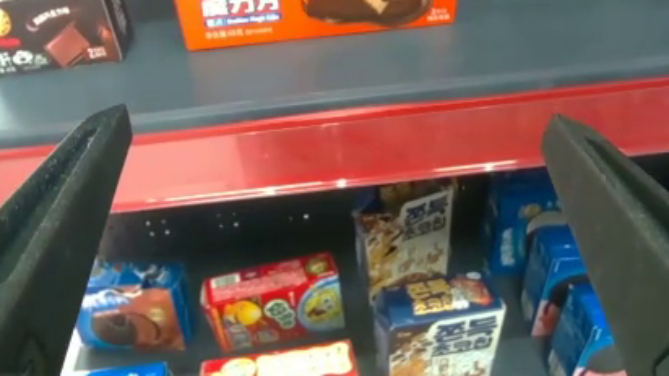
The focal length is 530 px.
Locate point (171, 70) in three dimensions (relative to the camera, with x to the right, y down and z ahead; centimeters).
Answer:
(-10.1, -7.3, 32.3)

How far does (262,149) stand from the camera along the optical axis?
0.283m

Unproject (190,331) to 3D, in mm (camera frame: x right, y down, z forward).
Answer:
(-179, 179, 665)

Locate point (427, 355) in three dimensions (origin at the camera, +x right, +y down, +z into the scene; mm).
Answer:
(89, 161, 529)

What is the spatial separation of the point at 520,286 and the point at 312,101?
1.706 feet

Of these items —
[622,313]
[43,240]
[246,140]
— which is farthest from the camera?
[246,140]

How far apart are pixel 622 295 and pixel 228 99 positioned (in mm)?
232

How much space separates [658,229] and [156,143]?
237 mm

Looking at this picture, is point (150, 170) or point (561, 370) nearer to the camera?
point (150, 170)

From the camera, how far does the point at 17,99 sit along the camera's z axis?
308 mm

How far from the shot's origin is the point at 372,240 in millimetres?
627

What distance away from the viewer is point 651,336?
9.2 centimetres

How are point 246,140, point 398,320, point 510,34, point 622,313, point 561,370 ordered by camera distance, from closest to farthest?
point 622,313, point 246,140, point 510,34, point 398,320, point 561,370

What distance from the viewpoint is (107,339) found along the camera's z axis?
645mm

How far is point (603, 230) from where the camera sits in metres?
0.106

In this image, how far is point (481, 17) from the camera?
357 millimetres

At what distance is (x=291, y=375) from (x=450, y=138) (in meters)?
0.335

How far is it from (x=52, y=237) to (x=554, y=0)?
1.232 ft

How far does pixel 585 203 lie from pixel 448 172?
18.7 cm

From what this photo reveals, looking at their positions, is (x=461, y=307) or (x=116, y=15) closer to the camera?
(x=116, y=15)

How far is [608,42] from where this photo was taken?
32.2 cm

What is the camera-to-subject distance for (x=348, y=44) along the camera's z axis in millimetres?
335

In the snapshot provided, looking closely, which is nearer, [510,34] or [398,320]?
[510,34]
